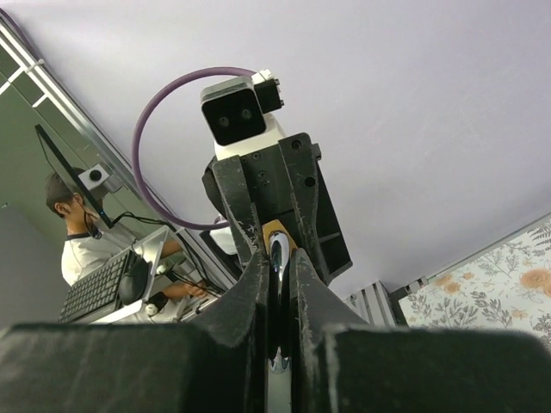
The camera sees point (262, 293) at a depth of 0.097 m.
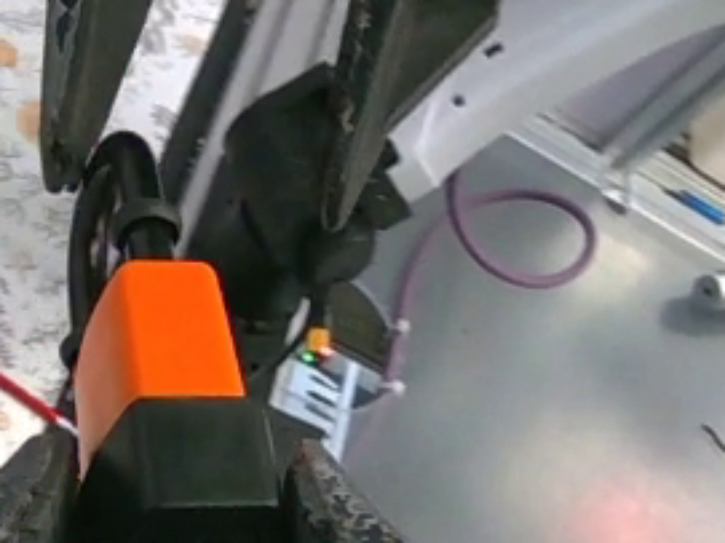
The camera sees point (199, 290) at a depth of 0.144 m.
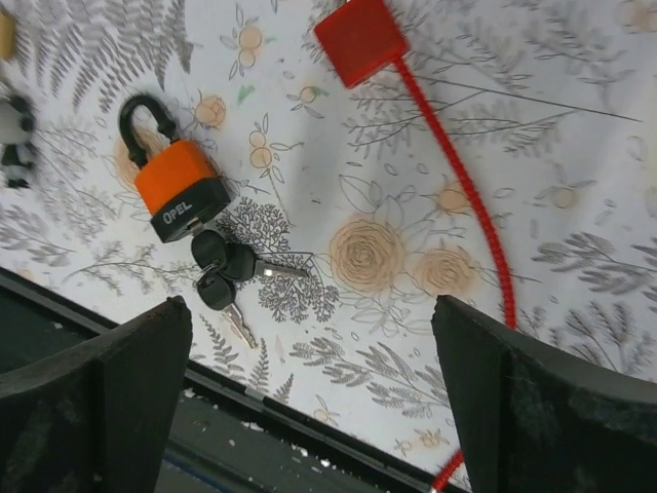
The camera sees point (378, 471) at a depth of 0.264 m.
